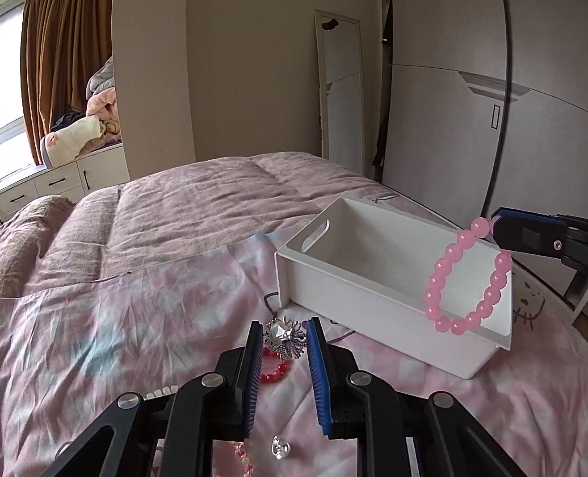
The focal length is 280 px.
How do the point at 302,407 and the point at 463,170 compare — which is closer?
the point at 302,407

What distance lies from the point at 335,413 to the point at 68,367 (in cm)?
36.7

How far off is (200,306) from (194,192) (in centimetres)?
42.6

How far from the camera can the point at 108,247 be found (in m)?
0.500

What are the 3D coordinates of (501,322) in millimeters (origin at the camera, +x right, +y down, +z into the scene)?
(249, 93, 246)

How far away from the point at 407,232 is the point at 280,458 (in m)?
0.352

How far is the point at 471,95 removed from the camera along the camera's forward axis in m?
1.200

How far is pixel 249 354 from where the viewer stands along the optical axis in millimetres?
92

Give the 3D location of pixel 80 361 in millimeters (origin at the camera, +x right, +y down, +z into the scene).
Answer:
(-279, 156, 250)

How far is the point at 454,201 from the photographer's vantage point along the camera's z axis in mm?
1555

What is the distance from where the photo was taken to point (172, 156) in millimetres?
1321

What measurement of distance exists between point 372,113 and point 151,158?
5.175 ft

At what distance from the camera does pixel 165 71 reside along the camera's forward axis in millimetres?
1078

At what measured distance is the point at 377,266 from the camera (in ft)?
1.472

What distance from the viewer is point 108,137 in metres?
1.383

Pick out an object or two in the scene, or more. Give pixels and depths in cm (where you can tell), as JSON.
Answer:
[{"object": "pink Hello Kitty quilt", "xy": [99, 354], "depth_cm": 26.9}, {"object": "red bead bracelet", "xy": [276, 374]}, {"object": "wardrobe", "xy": [479, 86], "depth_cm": 113.4}, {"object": "pale pink bracelet", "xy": [235, 470]}, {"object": "pink bead bracelet", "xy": [468, 278]}, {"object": "silver brooch", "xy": [284, 338], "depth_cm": 12.3}]

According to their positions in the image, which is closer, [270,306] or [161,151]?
[270,306]

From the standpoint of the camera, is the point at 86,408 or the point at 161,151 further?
the point at 161,151
